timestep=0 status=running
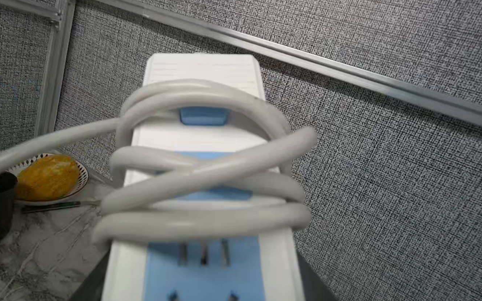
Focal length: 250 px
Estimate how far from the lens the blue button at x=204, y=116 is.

3.5 inches

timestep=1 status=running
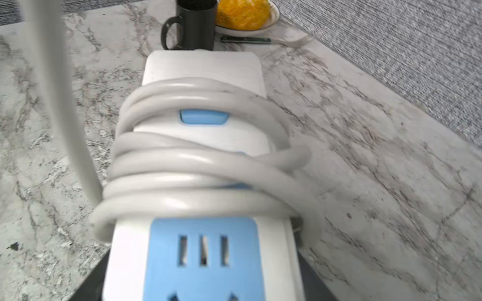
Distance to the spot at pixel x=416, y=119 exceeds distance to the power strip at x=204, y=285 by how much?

17.1 inches

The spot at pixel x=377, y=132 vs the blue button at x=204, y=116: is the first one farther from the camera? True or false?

true

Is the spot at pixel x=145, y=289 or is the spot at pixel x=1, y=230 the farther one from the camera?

the spot at pixel x=1, y=230

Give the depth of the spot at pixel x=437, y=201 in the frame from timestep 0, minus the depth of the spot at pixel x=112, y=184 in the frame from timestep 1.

17.1 inches

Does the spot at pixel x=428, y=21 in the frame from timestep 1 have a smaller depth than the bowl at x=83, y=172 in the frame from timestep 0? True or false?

true

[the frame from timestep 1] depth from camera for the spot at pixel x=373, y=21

20.2 inches

